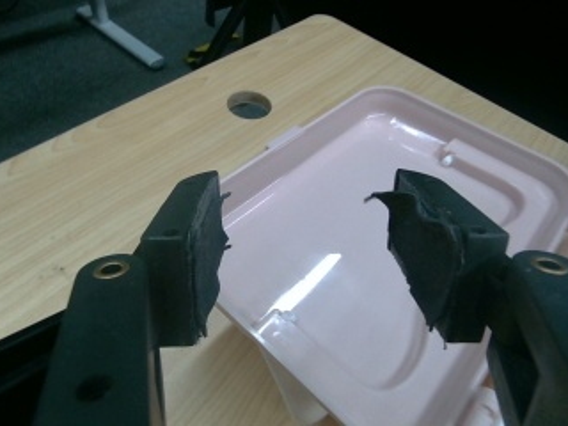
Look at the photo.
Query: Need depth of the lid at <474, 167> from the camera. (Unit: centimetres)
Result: ~26.8 centimetres
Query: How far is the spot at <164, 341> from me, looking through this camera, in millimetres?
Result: ~83 millimetres
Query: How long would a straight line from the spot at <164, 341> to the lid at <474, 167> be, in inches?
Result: ~9.9 inches
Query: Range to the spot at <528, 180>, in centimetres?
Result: ~25.4 centimetres
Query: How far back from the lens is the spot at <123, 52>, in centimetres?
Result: ~156.4 centimetres
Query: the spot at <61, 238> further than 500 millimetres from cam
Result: nope
